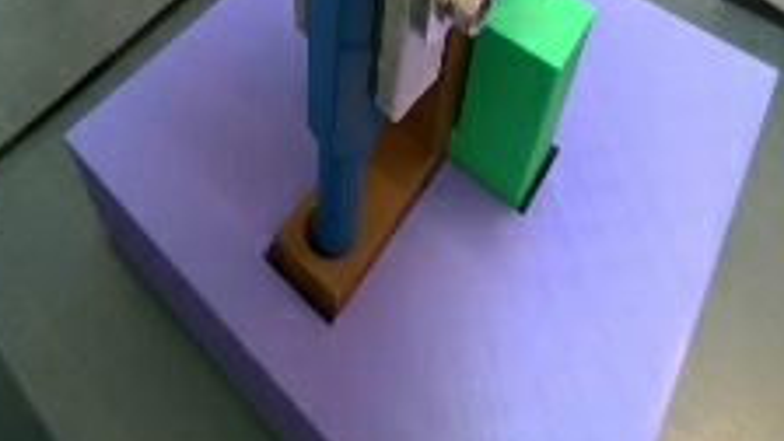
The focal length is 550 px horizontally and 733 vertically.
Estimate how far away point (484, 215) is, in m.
0.213
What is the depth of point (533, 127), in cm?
18.9
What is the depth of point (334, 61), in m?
0.133
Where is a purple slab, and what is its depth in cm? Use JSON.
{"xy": [488, 411], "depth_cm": 17.6}
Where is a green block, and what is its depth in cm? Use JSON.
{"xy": [523, 61], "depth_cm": 18.1}
